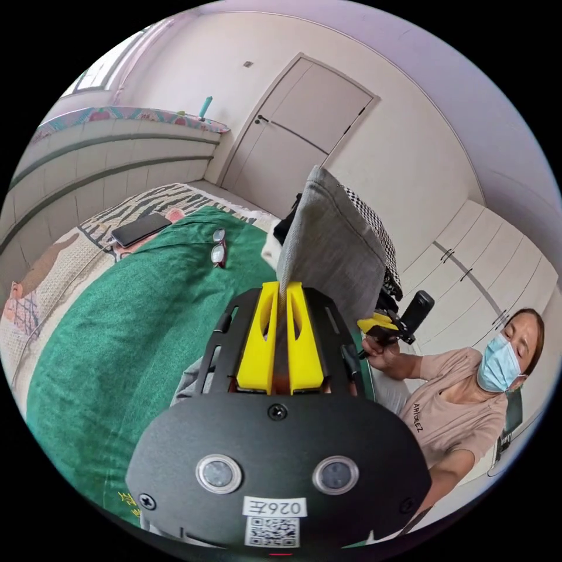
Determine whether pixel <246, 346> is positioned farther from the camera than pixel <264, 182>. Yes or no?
no
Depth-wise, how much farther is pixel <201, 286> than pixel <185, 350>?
12.1 centimeters behind.
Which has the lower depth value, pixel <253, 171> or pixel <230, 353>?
That's pixel <230, 353>.
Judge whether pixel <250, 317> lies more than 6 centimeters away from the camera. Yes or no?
yes
